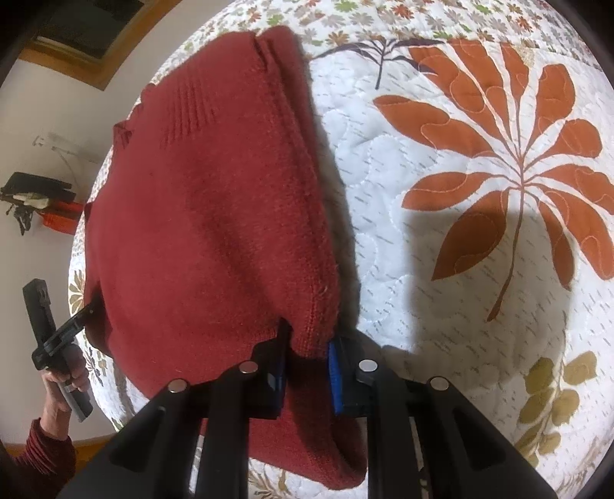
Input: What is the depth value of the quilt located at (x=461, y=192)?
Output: 0.08 meters
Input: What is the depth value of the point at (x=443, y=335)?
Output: 0.08 meters
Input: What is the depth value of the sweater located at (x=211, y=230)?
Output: 0.12 meters
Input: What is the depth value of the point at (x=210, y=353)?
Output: 0.13 meters
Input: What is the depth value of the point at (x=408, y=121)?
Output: 0.09 meters
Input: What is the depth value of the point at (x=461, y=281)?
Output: 0.08 meters
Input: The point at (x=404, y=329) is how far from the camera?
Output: 0.09 meters
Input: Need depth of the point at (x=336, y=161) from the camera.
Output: 0.10 meters
